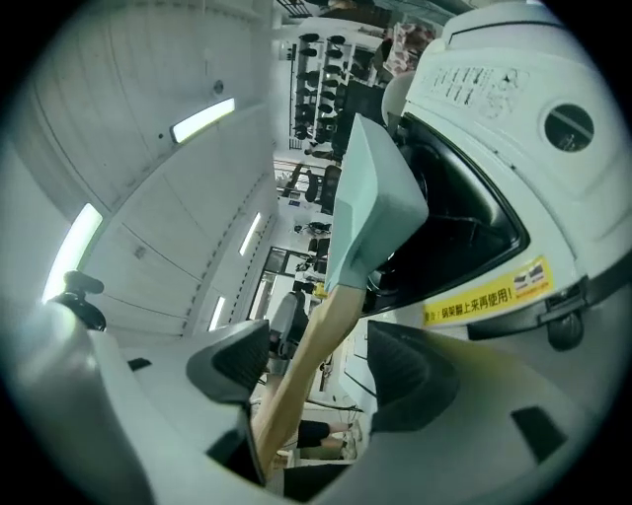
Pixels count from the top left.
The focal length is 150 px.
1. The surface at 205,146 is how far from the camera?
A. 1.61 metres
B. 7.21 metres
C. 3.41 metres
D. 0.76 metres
A
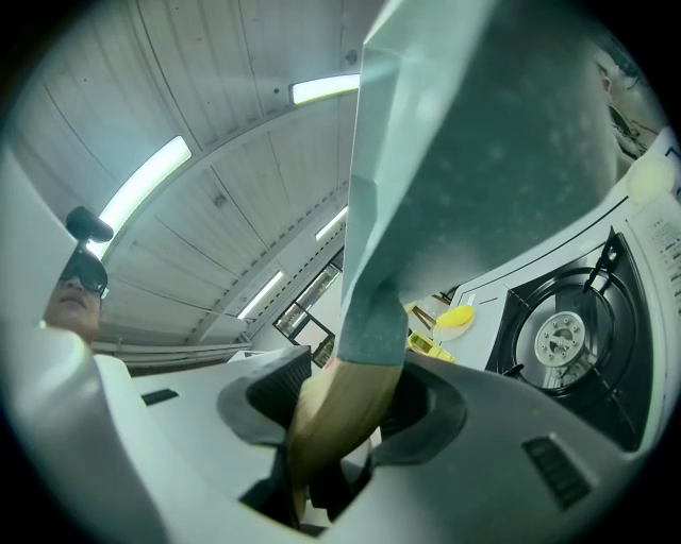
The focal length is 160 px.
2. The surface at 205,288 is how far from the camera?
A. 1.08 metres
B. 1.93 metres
B
